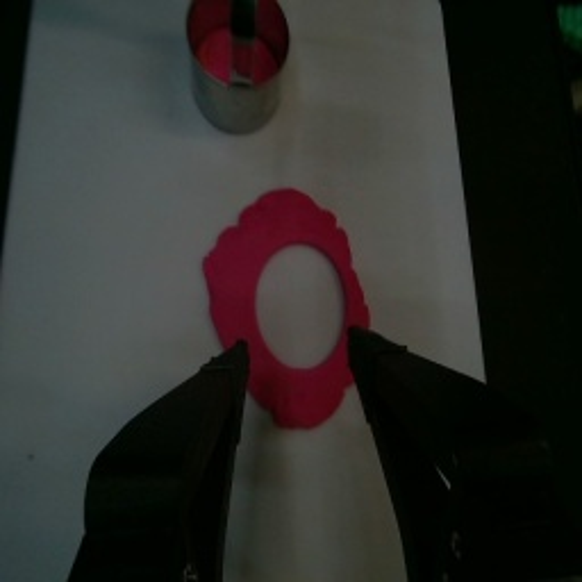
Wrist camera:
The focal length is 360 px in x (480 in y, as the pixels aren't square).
**Question:** Need depth of the white cutting board seen at (92, 251) from the camera.
**Answer:** About 21.8cm.

**Question:** Can you estimate how far the spot at (107, 192) is from the spot at (451, 267)?
**Answer:** About 24.8cm.

**Question:** Which sits in front relative to the camera, the spot at (451, 267) or the spot at (107, 192)?
**Answer:** The spot at (107, 192).

**Question:** The spot at (449, 183) — depth?
**Answer:** About 29.6cm.

**Question:** Can you tell if the spot at (553, 430) is closer to the camera than the spot at (396, 89)? Answer yes or no.
**Answer:** Yes.

